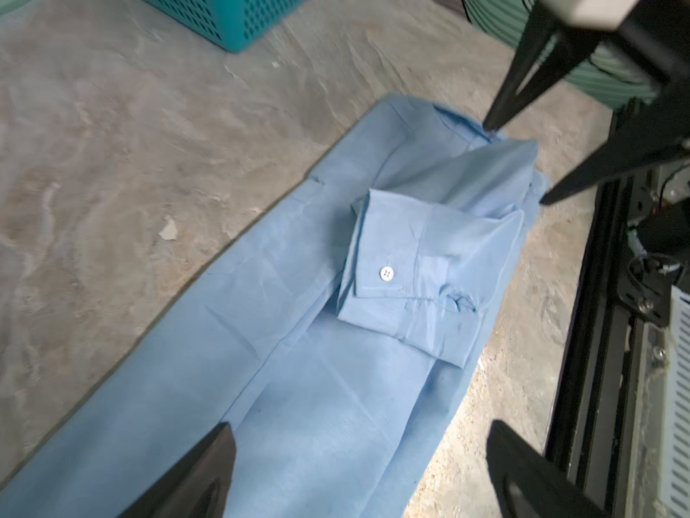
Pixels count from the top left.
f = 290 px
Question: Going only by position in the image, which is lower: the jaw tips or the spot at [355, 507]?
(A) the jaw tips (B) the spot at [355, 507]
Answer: (B)

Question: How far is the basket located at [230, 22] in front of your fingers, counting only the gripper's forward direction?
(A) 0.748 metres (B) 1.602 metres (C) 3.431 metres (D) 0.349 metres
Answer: (D)

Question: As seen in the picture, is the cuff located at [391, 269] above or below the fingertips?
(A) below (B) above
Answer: (B)

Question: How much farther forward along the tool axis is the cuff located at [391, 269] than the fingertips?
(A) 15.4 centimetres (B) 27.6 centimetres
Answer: (A)

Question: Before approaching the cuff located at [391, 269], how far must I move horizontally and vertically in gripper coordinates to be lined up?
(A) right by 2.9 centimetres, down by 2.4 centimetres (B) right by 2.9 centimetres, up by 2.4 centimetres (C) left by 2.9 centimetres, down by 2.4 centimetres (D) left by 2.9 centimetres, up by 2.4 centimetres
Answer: (A)

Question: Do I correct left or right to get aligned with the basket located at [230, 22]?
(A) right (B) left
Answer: (B)

